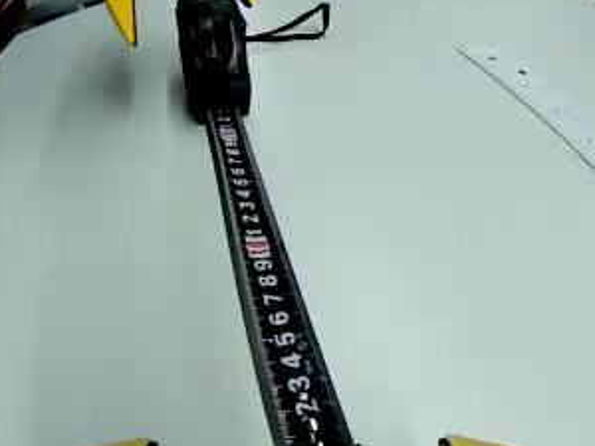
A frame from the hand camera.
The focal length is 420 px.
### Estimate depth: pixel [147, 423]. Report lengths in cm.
~14.4 cm

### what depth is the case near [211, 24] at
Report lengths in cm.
~24.7 cm

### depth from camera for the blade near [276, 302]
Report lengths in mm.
~171 mm

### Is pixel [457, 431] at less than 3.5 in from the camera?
No

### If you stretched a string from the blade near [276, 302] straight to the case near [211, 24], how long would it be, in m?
~0.184 m

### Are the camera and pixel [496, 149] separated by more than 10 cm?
Yes

